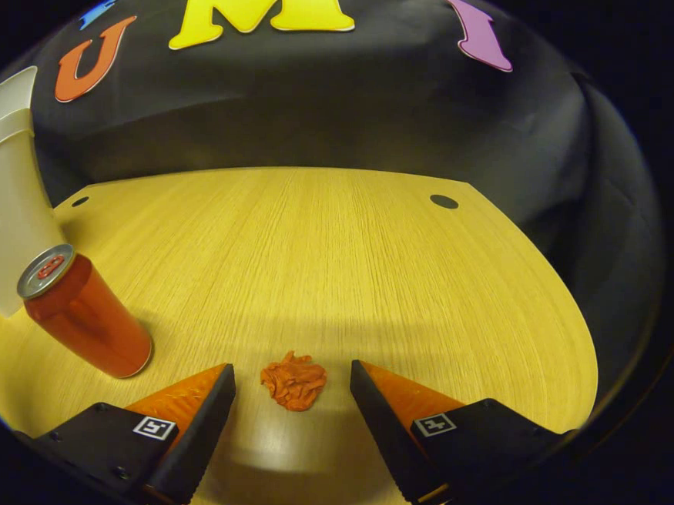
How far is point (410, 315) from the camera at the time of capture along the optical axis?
21.8 cm

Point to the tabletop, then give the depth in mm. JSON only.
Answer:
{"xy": [338, 265], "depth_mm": 264}

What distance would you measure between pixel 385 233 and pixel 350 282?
114mm

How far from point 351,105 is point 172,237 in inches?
16.01

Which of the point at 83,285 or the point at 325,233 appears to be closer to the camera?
the point at 83,285

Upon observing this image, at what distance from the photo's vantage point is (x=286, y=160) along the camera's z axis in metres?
0.49

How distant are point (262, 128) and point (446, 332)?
0.49m

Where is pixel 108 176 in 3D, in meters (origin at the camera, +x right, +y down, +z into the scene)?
(-0.610, -0.251, 0.424)

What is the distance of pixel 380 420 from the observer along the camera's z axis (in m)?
0.09

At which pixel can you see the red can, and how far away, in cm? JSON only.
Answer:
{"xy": [87, 316], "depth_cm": 8.1}

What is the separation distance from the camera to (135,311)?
17.4cm

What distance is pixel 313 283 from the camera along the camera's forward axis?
23.9 centimetres

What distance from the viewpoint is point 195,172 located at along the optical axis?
475 millimetres

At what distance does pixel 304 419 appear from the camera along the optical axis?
0.430 feet

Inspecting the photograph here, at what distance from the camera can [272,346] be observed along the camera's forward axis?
0.581ft

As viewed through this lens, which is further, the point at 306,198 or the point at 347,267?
the point at 306,198

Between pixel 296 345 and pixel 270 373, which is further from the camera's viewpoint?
pixel 296 345

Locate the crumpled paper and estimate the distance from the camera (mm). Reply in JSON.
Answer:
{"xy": [293, 381], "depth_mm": 146}

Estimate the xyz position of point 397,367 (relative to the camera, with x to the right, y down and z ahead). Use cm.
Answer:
(5.1, 10.2, 17.3)

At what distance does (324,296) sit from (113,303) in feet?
0.59
